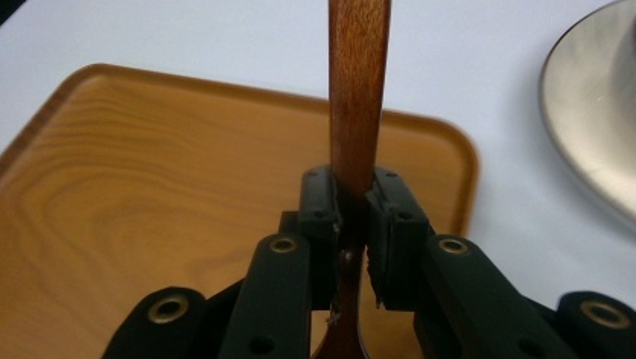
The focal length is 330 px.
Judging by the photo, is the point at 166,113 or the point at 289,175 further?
the point at 166,113

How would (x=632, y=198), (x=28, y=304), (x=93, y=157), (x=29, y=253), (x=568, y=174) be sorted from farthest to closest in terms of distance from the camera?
(x=93, y=157), (x=29, y=253), (x=28, y=304), (x=568, y=174), (x=632, y=198)

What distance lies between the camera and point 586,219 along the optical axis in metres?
0.18

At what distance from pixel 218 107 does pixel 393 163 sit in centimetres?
15.3

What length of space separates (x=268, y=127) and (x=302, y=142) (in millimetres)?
32

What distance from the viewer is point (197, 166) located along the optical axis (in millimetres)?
252

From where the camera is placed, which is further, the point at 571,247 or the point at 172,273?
the point at 172,273

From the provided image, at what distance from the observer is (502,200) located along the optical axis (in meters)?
0.20

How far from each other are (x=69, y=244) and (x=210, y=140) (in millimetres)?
129

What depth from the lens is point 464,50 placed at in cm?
25.6

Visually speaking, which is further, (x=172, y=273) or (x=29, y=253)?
(x=29, y=253)

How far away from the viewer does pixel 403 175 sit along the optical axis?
214mm

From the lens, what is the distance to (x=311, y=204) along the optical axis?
0.08 meters

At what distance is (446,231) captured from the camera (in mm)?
193

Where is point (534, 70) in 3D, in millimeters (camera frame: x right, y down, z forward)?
(155, -78, 236)

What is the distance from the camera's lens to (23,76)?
0.36 m

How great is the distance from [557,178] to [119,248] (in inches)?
11.46

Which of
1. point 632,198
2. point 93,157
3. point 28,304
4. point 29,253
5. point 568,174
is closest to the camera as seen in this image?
point 632,198

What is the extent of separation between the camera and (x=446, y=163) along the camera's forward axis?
8.38 inches

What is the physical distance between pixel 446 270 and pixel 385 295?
21 millimetres

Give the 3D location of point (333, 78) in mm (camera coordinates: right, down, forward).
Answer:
(4, -24, 78)

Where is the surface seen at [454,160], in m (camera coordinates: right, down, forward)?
(0.087, -0.012, 0.213)

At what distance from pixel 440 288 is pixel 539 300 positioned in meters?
0.15
